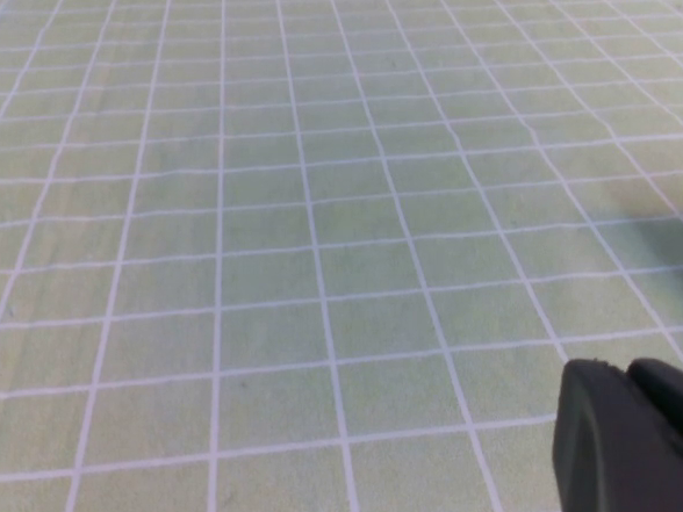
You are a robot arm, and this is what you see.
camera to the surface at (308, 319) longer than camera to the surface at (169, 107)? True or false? False.
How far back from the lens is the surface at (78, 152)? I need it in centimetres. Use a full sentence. The surface at (78, 152) lies at roughly 41.8cm from the camera.
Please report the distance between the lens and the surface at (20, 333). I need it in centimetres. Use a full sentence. The distance from the camera to the surface at (20, 333) comes out to 30.1cm.
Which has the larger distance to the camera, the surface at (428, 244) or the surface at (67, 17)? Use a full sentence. When the surface at (428, 244) and the surface at (67, 17) are compared by camera distance, the farther is the surface at (67, 17).
